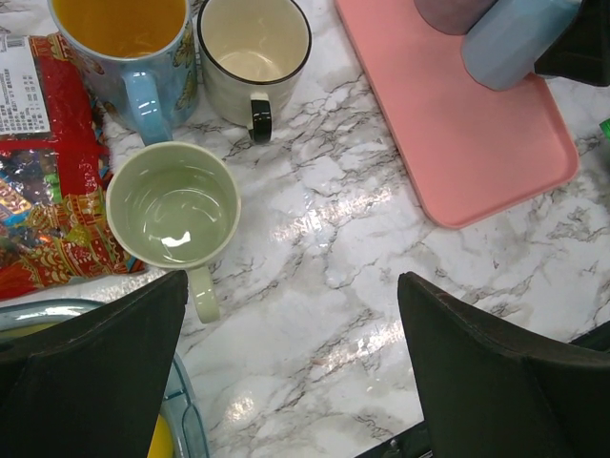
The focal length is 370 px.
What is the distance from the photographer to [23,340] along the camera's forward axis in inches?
3.22

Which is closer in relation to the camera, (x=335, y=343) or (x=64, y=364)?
(x=64, y=364)

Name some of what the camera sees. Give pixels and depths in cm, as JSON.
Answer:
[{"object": "green mug", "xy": [172, 205], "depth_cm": 33.2}]

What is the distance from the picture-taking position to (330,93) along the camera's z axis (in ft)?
1.280

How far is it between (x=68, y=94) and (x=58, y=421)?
304 millimetres

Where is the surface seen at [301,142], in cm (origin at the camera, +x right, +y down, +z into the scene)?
(-0.6, -9.1, 37.3)

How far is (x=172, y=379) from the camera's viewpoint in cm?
23.5

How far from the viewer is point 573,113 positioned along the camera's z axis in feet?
1.526

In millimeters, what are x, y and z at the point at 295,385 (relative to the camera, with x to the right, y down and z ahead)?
(-10, 135, 333)

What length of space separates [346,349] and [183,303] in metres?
0.235

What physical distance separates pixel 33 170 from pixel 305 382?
278 millimetres

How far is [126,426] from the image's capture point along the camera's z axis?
0.326 ft

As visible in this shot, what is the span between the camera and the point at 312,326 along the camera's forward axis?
345mm

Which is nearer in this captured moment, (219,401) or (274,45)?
(219,401)

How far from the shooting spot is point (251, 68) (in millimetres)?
364

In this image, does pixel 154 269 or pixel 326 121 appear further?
pixel 326 121

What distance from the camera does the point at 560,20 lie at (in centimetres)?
34.2

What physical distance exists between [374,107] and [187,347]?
302mm
